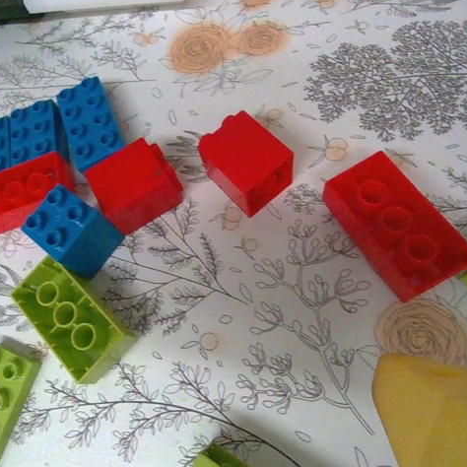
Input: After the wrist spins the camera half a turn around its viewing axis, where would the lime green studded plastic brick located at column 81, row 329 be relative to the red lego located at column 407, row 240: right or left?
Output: right
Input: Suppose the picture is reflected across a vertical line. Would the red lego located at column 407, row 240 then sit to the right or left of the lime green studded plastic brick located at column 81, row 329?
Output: left
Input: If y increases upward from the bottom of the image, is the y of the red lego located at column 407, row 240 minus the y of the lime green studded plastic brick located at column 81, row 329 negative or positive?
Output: positive
